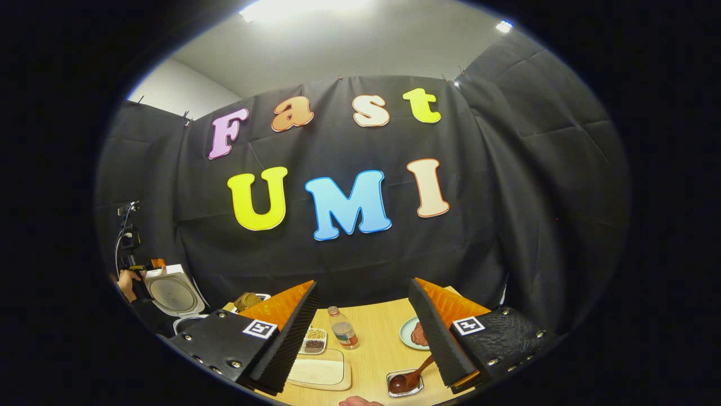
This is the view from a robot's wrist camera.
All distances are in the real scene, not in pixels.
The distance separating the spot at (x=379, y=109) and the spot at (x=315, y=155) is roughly 45 cm.
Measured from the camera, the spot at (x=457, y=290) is 77 cm away.
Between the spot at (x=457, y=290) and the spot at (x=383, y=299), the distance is 39 cm.
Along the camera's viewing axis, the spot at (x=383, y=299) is 79 cm out.
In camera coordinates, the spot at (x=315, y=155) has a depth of 83 cm.
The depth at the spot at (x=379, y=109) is 86 cm.
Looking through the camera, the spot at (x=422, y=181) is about 83 cm away.
